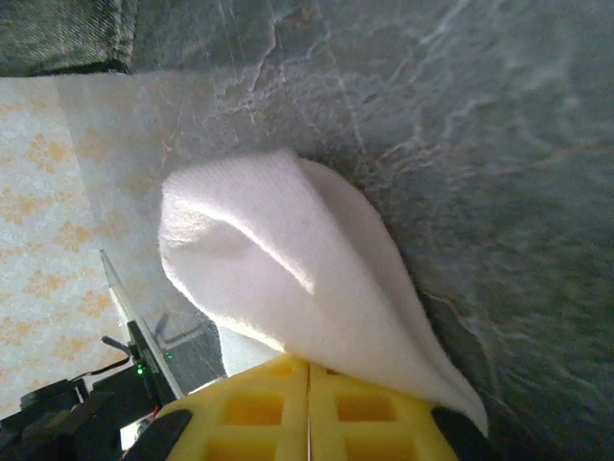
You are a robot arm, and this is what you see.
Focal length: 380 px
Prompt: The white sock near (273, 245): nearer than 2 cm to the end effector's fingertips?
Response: Nope

